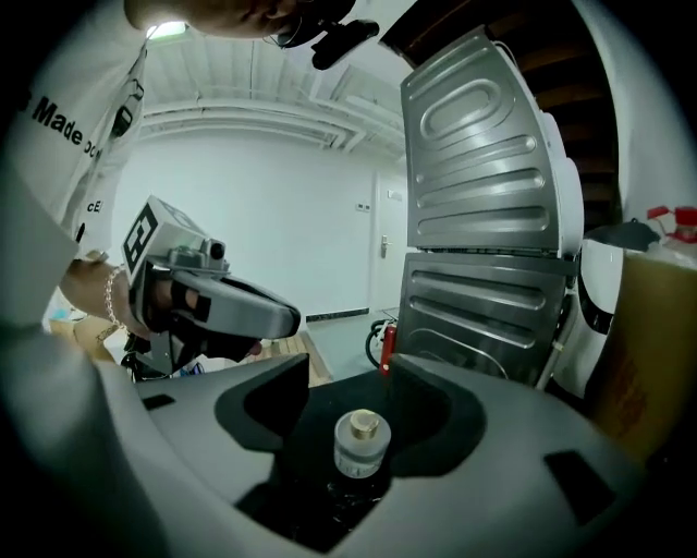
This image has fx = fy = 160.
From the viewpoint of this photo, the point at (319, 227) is 6.3 feet away.
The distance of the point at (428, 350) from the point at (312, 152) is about 7.5 feet.
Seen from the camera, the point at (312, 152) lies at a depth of 5.7 feet.
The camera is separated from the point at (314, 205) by 6.1 feet.
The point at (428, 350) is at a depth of 1.7 feet.
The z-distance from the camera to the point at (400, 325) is 2.1 feet.
